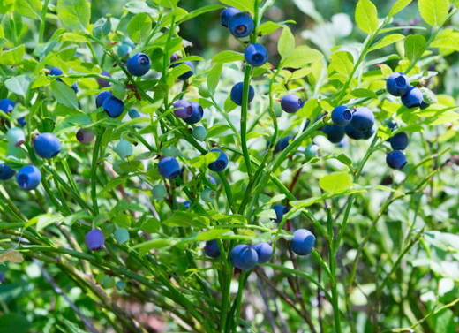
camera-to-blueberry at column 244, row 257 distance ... 19.8 cm
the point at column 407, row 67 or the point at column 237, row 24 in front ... the point at column 237, row 24
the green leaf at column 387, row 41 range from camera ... 21.5 cm
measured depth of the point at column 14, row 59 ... 21.2 cm
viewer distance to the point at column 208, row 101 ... 22.0 cm
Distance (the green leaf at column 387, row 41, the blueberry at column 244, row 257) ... 8.1 cm
